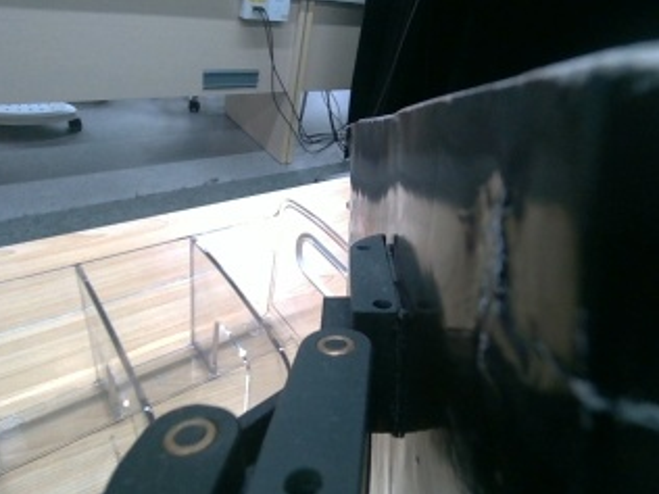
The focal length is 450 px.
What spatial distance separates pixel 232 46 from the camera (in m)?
1.57

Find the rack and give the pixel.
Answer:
(117, 332)

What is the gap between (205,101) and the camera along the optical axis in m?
2.31

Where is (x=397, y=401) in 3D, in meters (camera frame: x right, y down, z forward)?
(0.013, 0.029, 0.085)

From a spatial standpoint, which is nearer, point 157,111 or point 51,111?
point 51,111

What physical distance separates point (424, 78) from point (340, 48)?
14.59 inches

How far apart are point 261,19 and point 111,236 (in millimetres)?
1293

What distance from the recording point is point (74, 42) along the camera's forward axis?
1304 mm

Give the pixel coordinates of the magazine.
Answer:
(553, 280)

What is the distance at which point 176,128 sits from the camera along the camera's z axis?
206.6 centimetres

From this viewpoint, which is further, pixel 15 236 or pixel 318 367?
pixel 15 236

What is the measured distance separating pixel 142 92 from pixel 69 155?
0.46 m

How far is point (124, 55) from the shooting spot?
1.40 metres

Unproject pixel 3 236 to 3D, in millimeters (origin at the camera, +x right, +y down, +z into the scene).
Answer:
(-931, -30, 1331)

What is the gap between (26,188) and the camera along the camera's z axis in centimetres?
152.1

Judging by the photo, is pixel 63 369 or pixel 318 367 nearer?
pixel 318 367

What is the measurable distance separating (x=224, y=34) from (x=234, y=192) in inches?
21.46

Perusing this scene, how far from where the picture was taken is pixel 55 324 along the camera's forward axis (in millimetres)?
341

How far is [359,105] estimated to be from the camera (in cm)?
172.8
